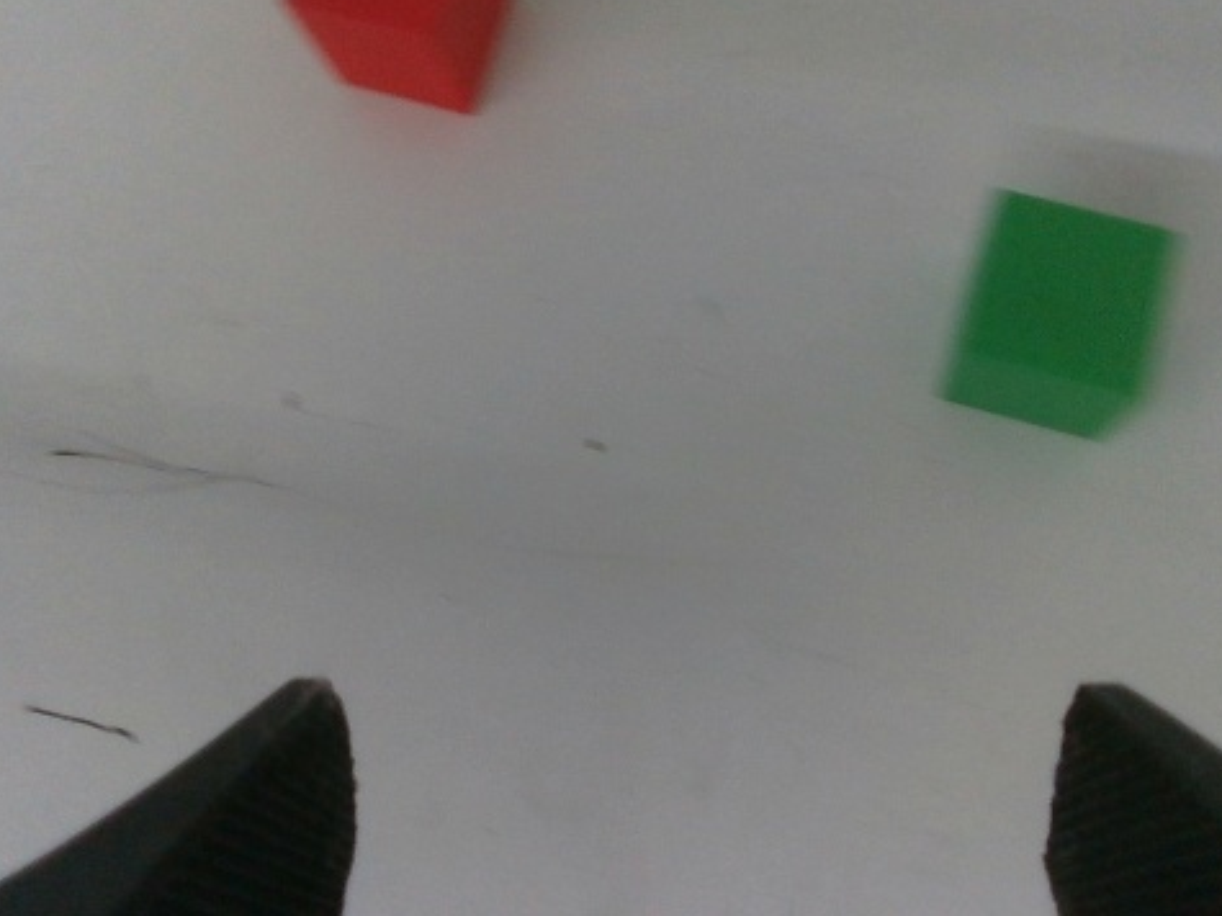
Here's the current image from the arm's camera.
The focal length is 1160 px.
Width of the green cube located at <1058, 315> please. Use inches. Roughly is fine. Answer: The green cube located at <1058, 315> has a width of 2 inches.
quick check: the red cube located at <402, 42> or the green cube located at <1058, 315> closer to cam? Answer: In the comparison between the red cube located at <402, 42> and the green cube located at <1058, 315>, the closer to the camera is the green cube.
